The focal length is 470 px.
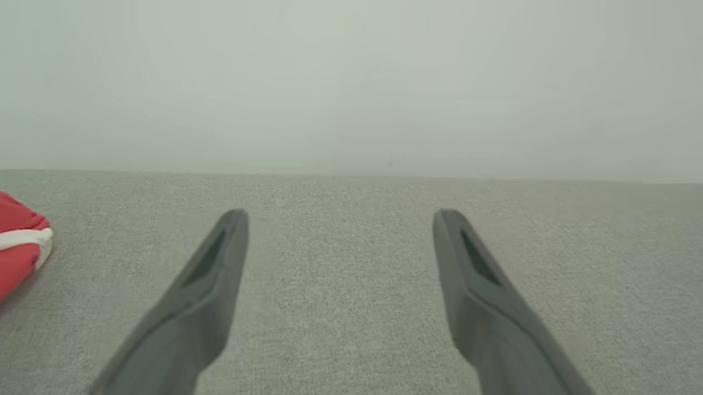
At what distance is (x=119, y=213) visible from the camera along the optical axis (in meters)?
0.320

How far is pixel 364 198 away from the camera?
14.98 inches

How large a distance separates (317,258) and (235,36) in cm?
27.4

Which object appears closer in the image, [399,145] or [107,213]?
[107,213]

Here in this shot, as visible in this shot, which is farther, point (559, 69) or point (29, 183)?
point (559, 69)

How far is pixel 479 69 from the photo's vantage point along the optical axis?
0.538 metres

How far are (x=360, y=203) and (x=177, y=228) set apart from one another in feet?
0.457

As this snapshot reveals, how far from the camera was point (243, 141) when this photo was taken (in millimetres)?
527

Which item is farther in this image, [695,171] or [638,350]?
[695,171]

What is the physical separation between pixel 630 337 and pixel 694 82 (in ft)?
1.619

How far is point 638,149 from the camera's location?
0.660 m

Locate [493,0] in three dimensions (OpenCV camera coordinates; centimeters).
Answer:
(15.2, -21.2, 49.5)

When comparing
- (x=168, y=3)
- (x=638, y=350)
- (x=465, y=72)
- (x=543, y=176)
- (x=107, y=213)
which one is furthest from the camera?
(x=543, y=176)

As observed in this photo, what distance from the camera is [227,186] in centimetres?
37.4

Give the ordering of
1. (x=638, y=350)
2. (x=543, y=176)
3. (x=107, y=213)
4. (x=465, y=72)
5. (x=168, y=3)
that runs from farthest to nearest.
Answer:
(x=543, y=176)
(x=465, y=72)
(x=168, y=3)
(x=107, y=213)
(x=638, y=350)

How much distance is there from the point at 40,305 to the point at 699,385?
0.364 meters

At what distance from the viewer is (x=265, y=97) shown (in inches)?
19.82

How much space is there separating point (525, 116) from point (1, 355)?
567 millimetres

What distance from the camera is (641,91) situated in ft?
1.983

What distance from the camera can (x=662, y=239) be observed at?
0.399 metres

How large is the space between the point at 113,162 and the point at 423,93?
1.181 feet

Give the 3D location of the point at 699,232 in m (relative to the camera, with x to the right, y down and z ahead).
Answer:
(0.313, 0.031, 0.425)

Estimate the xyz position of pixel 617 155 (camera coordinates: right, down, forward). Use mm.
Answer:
(372, -58, 659)
